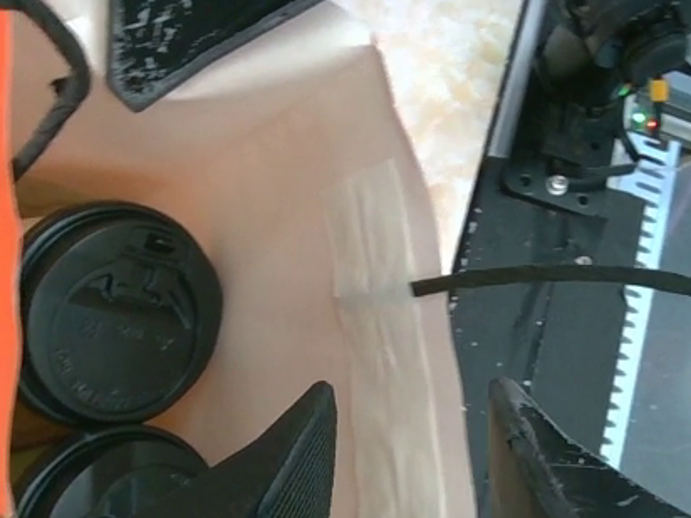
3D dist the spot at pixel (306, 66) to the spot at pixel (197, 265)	10.7 cm
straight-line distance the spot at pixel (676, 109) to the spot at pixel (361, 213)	36.2 cm
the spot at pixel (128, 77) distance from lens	21.0 cm
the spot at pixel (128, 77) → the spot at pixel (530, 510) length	16.8 cm
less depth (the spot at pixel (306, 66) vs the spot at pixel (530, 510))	the spot at pixel (530, 510)
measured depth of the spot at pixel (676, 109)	49.6 cm
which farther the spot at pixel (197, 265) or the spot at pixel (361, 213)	the spot at pixel (197, 265)
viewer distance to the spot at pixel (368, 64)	21.2 cm
